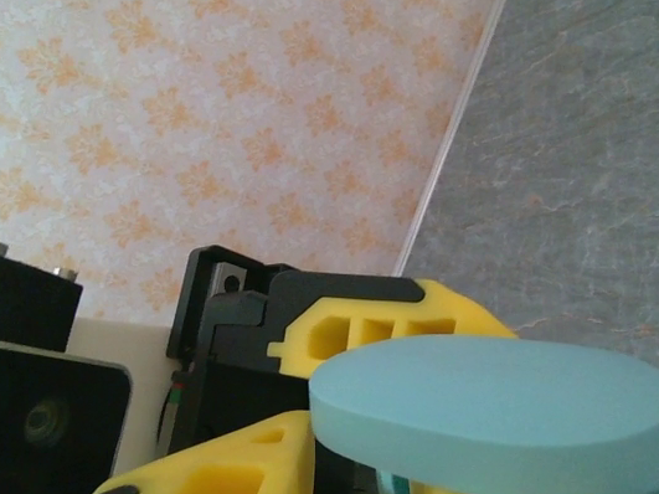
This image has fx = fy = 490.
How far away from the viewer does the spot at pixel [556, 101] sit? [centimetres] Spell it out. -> fifty-two centimetres
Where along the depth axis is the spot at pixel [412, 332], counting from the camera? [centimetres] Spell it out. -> eleven centimetres
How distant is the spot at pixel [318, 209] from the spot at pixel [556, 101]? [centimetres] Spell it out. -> thirty-four centimetres
